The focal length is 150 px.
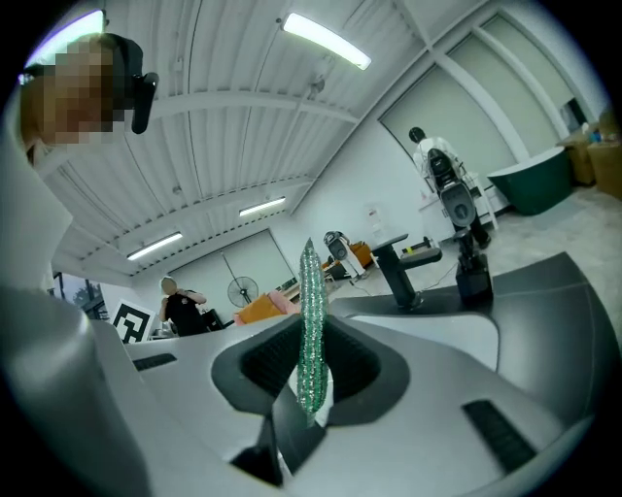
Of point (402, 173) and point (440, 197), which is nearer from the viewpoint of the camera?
point (440, 197)

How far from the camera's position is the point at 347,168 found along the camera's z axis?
3.012 meters

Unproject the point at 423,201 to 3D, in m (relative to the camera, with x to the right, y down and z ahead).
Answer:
(1.866, -0.727, 2.064)

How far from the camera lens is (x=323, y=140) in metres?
2.601

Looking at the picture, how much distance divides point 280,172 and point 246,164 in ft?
2.891

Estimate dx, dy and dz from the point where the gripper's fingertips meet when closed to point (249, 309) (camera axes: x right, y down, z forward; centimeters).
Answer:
(-68.3, 65.7, 134.9)

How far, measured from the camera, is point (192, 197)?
2.044 m

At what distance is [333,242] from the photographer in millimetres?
2816

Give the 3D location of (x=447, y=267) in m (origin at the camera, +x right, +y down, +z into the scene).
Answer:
(1.623, 0.276, 1.376)

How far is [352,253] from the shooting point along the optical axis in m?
2.775

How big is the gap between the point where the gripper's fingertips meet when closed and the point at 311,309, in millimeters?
11

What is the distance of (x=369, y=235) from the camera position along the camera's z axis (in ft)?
10.671

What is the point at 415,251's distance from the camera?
2.399m

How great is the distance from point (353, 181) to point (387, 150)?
965 mm

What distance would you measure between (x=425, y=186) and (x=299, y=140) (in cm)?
234.5

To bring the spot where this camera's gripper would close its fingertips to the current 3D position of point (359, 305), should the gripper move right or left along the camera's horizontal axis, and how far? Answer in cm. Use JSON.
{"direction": "right", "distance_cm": 17.6}

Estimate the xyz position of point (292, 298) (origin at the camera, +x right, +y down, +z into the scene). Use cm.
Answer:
(-60.6, 162.3, 421.5)

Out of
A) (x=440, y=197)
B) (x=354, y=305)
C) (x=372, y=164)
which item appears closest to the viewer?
(x=354, y=305)

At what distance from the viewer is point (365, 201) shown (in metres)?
3.009

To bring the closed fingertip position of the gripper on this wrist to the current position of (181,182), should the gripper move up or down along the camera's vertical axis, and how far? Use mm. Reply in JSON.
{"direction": "up", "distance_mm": 964}

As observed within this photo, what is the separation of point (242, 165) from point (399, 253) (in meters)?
3.362

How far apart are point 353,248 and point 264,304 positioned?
2.408 meters

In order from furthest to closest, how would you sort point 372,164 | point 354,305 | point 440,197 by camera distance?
point 372,164 > point 440,197 > point 354,305

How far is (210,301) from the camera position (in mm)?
3426

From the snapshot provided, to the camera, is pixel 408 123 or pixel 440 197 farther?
pixel 408 123

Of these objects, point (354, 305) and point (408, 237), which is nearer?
point (354, 305)

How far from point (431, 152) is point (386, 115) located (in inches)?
63.25
